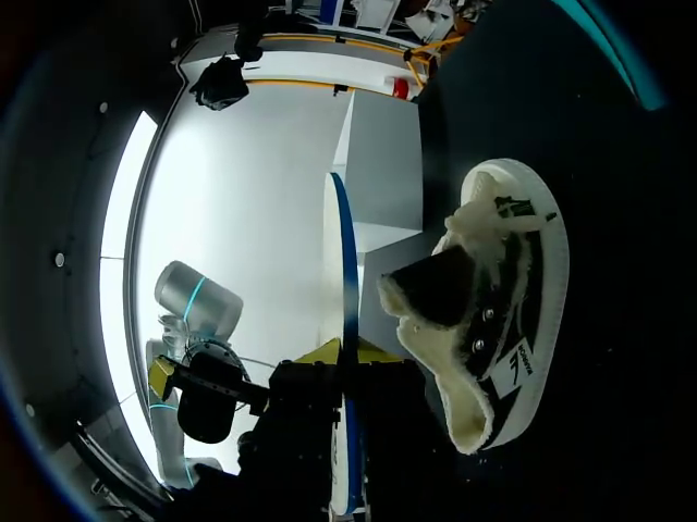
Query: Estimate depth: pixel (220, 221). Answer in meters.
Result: The camera is 1.528 meters from pixel (220, 221).
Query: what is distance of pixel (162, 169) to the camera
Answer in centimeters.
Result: I'd say 143.4 centimeters.
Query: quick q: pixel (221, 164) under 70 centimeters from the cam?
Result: no
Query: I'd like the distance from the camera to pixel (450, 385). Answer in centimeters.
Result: 16.6 centimeters, roughly.
